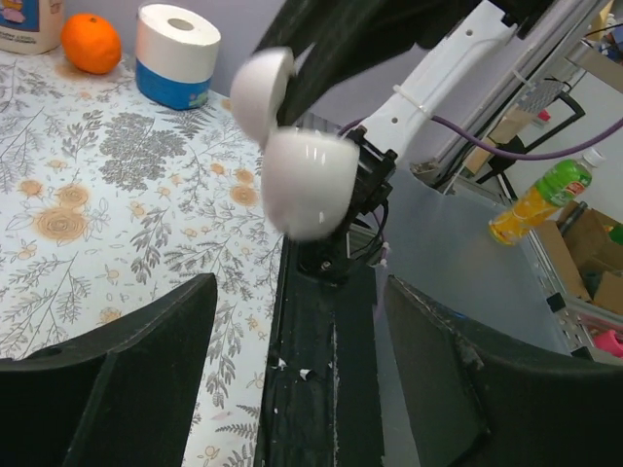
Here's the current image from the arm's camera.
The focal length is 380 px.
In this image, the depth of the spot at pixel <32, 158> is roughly 16 inches.
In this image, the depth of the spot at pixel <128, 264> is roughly 15 inches.
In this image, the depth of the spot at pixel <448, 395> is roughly 3 inches.
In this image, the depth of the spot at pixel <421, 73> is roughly 16 inches.
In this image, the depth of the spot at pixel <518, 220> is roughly 28 inches.
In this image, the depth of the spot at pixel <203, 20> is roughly 23 inches.
